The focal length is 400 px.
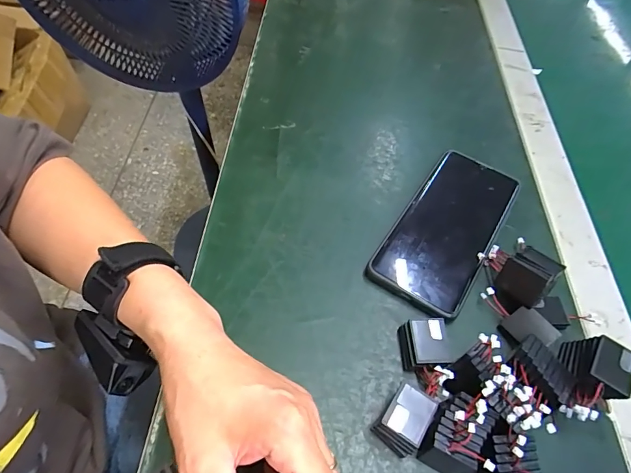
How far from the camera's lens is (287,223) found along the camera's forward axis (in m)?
0.340

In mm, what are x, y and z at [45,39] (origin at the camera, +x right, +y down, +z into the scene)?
(-752, -551, 1119)

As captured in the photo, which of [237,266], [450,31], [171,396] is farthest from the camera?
[450,31]

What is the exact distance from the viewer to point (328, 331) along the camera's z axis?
11.52 inches

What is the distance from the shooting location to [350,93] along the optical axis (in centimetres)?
44.5

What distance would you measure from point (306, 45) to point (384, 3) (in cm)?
14.1

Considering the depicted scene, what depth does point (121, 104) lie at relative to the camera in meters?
1.390

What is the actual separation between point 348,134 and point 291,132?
0.058 m

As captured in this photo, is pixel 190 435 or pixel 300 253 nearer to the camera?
pixel 190 435

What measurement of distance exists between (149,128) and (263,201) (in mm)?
1152

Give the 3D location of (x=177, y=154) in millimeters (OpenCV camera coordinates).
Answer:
(-444, -262, 1289)

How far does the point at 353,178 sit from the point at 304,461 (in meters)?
0.251

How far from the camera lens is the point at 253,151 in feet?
1.280

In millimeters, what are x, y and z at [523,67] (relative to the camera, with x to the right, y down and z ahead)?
(257, -209, 494)

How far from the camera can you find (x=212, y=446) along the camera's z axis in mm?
197

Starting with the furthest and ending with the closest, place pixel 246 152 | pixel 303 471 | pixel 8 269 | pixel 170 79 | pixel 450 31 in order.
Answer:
1. pixel 170 79
2. pixel 450 31
3. pixel 246 152
4. pixel 8 269
5. pixel 303 471

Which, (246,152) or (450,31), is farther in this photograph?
(450,31)

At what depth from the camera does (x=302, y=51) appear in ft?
1.583

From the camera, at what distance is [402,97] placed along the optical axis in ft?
1.439

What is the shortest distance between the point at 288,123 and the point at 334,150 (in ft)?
0.184

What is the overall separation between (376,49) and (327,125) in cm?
14.8

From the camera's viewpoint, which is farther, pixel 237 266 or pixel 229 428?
pixel 237 266

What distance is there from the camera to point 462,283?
309 millimetres
